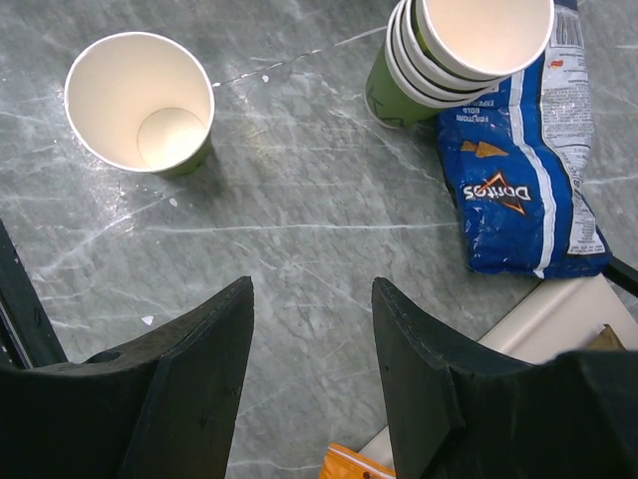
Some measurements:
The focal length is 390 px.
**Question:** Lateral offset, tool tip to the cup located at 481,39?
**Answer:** right: 9.7 cm

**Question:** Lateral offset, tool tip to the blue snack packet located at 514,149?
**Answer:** right: 18.3 cm

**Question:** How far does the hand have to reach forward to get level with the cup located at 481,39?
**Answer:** approx. 15.9 cm

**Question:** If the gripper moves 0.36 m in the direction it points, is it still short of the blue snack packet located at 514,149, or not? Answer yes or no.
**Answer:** no

